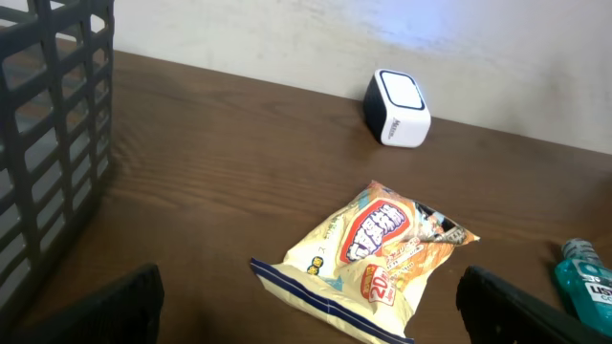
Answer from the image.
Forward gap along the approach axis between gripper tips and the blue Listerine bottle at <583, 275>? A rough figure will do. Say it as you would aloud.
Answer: eighteen centimetres
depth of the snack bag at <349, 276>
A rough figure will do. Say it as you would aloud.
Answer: twenty-five centimetres
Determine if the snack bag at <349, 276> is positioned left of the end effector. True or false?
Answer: false
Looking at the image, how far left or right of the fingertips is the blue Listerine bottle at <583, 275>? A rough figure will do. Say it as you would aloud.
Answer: thirty centimetres to the right
